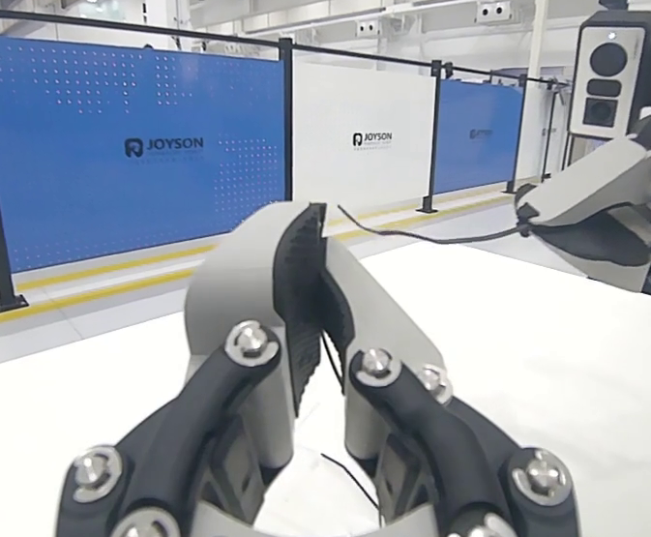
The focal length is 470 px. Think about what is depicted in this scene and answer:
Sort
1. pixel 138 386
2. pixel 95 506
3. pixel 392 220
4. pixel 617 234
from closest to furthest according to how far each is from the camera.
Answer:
pixel 95 506, pixel 617 234, pixel 138 386, pixel 392 220

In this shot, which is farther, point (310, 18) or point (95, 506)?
point (310, 18)

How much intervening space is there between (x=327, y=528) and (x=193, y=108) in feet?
6.738

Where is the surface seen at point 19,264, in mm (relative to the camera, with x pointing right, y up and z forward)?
(-1184, 13, 1732)

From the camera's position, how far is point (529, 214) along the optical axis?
173mm

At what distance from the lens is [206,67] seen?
2011 millimetres

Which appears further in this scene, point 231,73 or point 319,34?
point 319,34

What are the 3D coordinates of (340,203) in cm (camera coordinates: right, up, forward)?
(9.8, 41.6, 295.7)

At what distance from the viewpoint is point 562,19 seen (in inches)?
193.05

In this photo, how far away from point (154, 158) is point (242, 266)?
80.89 inches

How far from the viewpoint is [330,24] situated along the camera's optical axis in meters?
5.759

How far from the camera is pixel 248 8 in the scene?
5976 millimetres

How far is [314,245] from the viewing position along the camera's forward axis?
0.385 ft

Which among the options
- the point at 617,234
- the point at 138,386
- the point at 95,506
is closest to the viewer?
the point at 95,506

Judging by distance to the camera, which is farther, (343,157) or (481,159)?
(481,159)

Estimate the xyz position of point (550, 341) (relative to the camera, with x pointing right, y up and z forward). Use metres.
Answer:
(0.230, -0.074, 0.482)

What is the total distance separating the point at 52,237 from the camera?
70.06 inches

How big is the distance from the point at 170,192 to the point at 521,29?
17.001ft

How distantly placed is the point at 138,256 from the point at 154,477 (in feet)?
7.532

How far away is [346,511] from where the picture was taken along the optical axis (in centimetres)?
27.4

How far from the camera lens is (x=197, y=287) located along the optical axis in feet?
0.345

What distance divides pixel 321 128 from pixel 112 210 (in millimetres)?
1286

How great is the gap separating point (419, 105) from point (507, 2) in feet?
11.295
